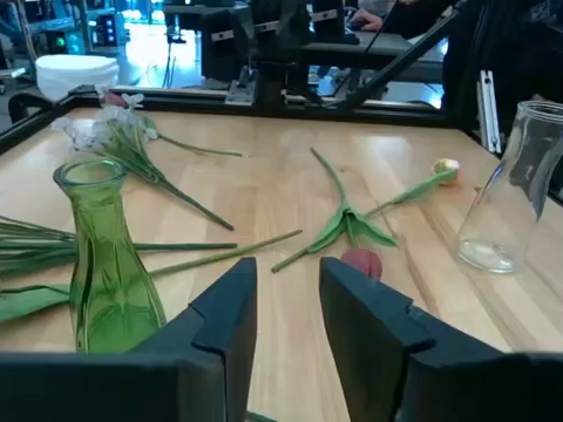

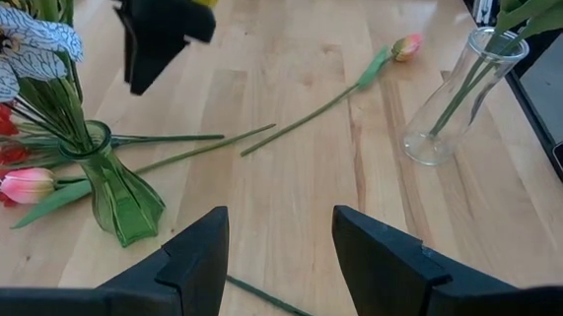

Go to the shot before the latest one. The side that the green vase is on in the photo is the left.
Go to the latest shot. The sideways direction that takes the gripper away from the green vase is right.
